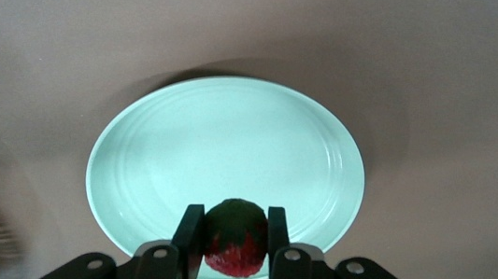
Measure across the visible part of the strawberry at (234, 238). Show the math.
Physical span ≈ 3.2 cm
Edges: (234, 199), (234, 277)
Apparent span = 277 - 199 = 78 px
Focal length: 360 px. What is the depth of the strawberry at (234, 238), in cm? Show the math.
Distance from the camera = focal length · physical span / apparent span = 360 · 3.2 / 78 = 14.8 cm
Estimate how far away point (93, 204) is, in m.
0.256
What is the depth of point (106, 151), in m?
0.245
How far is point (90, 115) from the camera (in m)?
0.250
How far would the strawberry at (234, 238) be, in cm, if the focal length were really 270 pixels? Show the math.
Distance from the camera = focal length · physical span / apparent span = 270 · 3.2 / 78 = 11.1 cm
